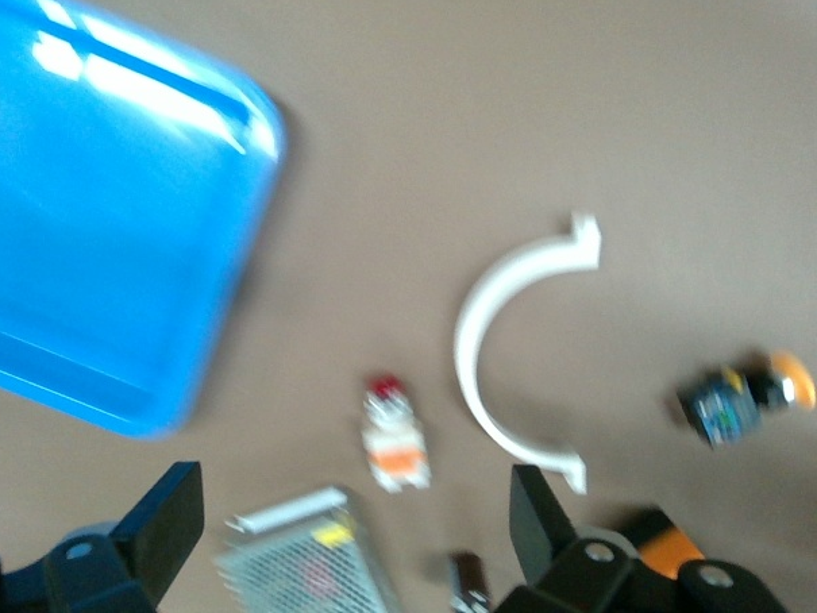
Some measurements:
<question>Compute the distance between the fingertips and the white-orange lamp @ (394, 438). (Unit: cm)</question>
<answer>21.5 cm</answer>
